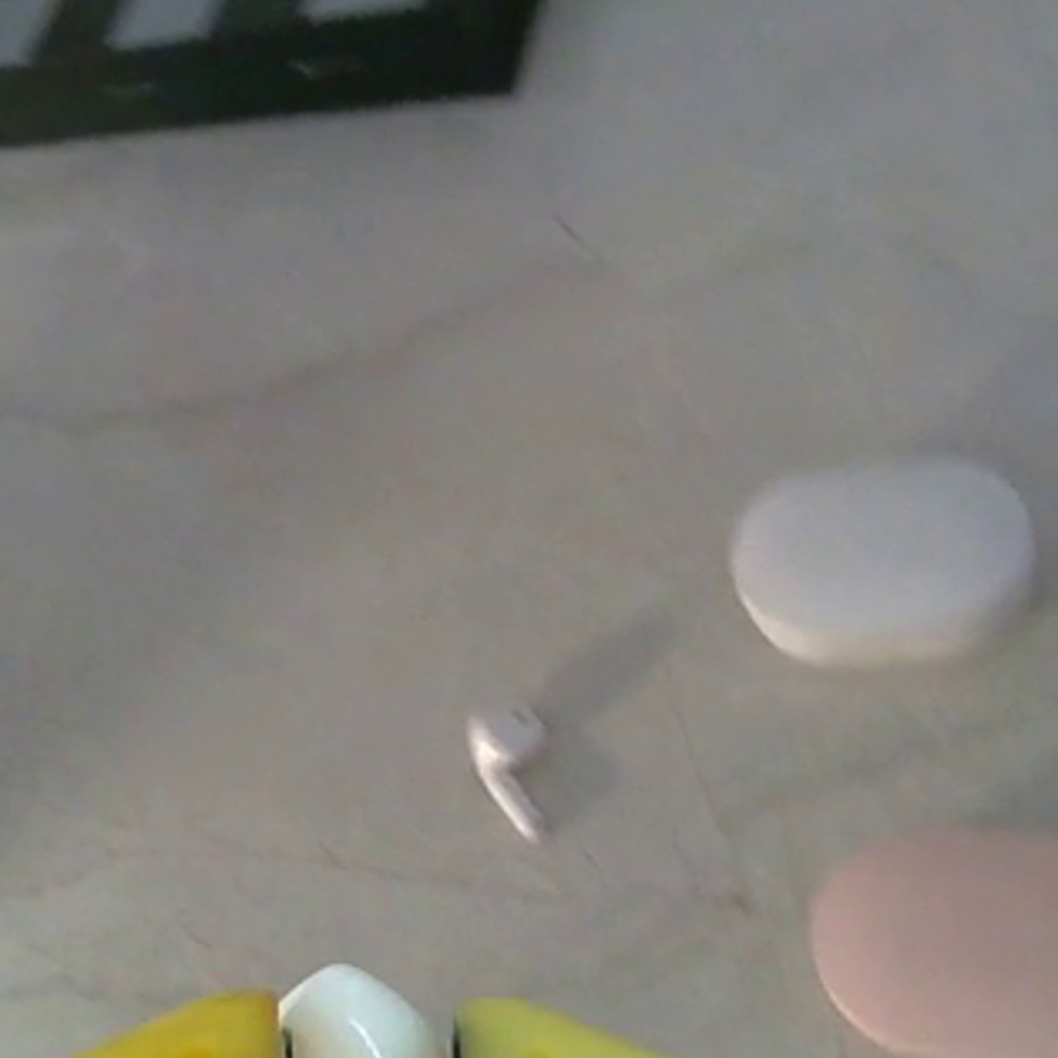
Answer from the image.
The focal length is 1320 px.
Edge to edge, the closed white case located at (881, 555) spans 5.9 centimetres.
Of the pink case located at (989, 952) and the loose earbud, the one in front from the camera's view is the pink case.
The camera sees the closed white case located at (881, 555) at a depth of 27.2 centimetres.
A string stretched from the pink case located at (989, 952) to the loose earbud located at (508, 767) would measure 11.2 centimetres.
